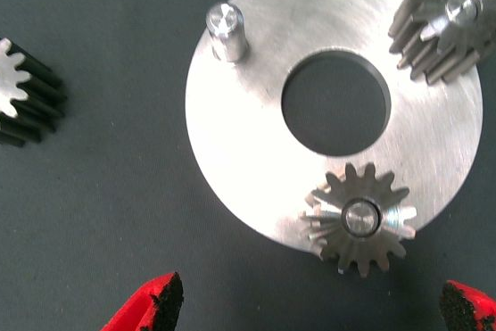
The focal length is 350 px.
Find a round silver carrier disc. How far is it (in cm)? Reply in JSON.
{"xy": [262, 174], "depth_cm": 15.3}
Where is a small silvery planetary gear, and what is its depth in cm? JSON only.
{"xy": [445, 29], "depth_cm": 13.0}
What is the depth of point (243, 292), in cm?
15.6
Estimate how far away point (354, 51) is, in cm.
15.7
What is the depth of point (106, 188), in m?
0.156
